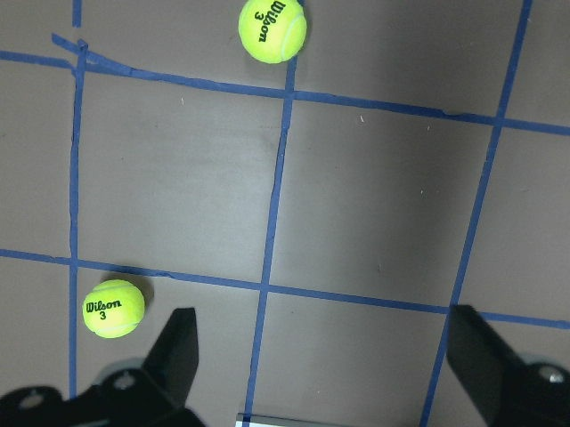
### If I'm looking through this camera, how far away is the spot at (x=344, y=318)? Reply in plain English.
The depth is 53.2 centimeters.

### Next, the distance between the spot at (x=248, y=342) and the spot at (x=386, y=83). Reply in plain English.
approx 36.1 centimeters

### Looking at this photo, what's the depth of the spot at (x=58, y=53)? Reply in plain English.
The spot at (x=58, y=53) sits about 45.6 centimeters away.

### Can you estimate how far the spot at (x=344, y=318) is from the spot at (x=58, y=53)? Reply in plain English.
Roughly 45.5 centimeters in a straight line.

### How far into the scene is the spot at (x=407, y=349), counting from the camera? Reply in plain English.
It's 54.1 centimeters away.

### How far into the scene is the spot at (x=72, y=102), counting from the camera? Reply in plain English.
That's 46.9 centimeters.

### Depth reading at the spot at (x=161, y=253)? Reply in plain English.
Maybe 51.2 centimeters.

